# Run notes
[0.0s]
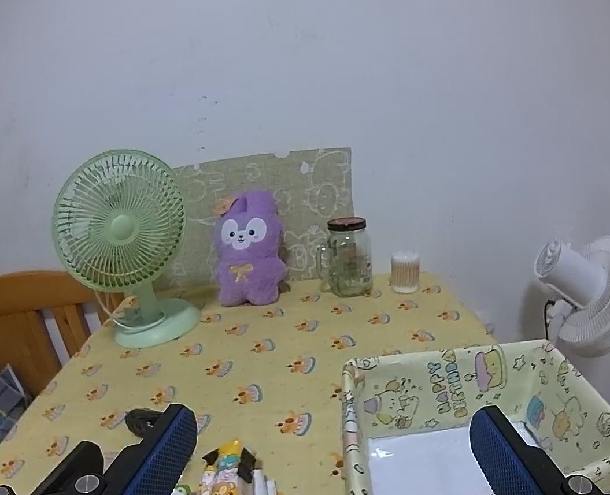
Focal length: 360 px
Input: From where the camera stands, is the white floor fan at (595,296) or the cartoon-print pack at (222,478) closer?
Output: cartoon-print pack
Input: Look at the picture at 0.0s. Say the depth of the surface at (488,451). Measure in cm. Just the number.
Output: 8.4
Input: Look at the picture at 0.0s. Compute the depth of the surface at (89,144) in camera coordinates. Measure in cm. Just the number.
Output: 69.5
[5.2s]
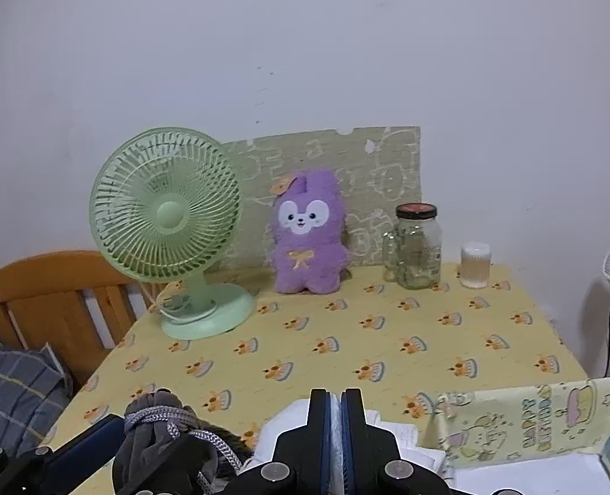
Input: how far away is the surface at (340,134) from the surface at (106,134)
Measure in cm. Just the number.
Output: 51.3
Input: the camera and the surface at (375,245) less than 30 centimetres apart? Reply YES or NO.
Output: NO.
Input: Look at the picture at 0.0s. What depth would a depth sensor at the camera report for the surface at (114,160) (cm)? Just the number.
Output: 45.1
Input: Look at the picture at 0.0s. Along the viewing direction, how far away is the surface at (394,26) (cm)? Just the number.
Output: 64.3
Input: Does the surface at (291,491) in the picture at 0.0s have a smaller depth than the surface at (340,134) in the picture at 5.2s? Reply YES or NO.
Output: YES.
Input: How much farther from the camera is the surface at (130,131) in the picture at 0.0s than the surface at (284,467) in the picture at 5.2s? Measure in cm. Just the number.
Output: 62.6
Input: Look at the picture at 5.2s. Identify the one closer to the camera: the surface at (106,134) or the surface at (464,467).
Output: surface at (464,467)
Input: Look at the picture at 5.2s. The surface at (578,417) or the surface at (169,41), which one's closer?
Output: surface at (578,417)
